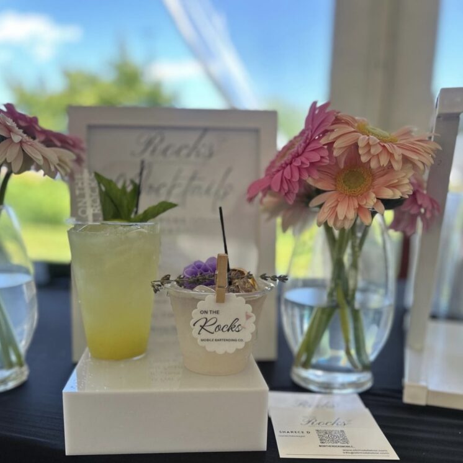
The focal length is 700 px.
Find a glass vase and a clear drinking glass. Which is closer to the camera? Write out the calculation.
Glass vase: at (338, 306), depth ≈ 62.2 cm
Clear drinking glass: at (115, 284), depth ≈ 56.4 cm
Compare the depths: 56.4 < 62.2
Closer: clear drinking glass
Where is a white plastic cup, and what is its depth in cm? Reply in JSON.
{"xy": [192, 345], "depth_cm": 54.8}
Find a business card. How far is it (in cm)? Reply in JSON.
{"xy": [329, 434], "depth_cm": 55.9}
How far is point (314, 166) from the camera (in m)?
0.54
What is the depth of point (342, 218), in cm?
53.2
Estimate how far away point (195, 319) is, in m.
0.53
